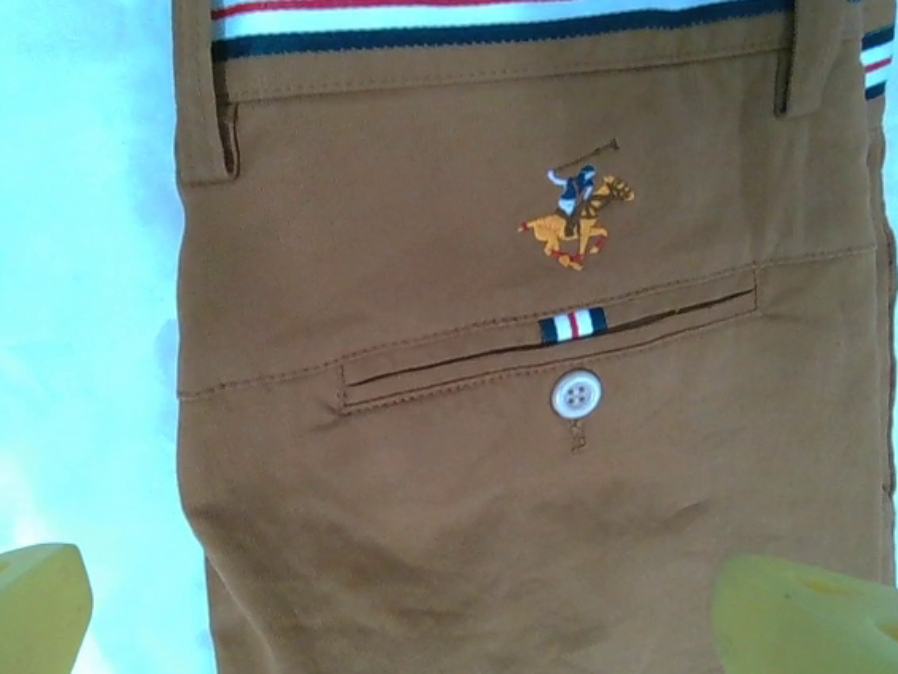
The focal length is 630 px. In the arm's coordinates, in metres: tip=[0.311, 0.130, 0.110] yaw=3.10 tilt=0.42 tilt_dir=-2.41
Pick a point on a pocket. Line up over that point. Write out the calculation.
Pocket: at (394, 377)
Spot straight below the gripper: (314, 434)
Error right in the picture ≈ 0.022 m
Error up in the picture ≈ 0.015 m
Picture right, in the arm's axes = (cos(yaw), sin(yaw)) = (cos(3.10), sin(3.10)) = (-0.999, 0.042)
Picture up, in the arm's axes = (-sin(yaw), cos(yaw)) = (-0.042, -0.999)
Move = error right × picture right + error up × picture up = 0.022 × (-0.999, 0.042) + 0.015 × (-0.042, -0.999) = (-0.023, -0.014) m
Target = tip + move = (0.311, 0.130) + (-0.023, -0.014) = (0.288, 0.116) m
Length of the move = √((-0.023)² + (-0.014)²) = 0.027 m
Already lined up (within 0.02 m)? 0.027 ≥ 0.02, so no
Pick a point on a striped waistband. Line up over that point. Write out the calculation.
Striped waistband: at (270, 11)
Spot straight below the gripper: (314, 434)
Error right in the picture ≈ -0.009 m
Error up in the picture ≈ 0.102 m
Picture right, in the arm's axes = (cos(yaw), sin(yaw)) = (cos(3.10), sin(3.10)) = (-0.999, 0.042)
Picture up, in the arm's axes = (-sin(yaw), cos(yaw)) = (-0.042, -0.999)
Move = error right × picture right + error up × picture up = -0.009 × (-0.999, 0.042) + 0.102 × (-0.042, -0.999) = (0.005, -0.102) m
Target = tip + move = (0.311, 0.130) + (0.005, -0.102) = (0.316, 0.028) m
Length of the move = √(0.005² + (-0.102)²) = 0.102 m
Already lined up (within 0.02 m)? 0.102 ≥ 0.02, so no
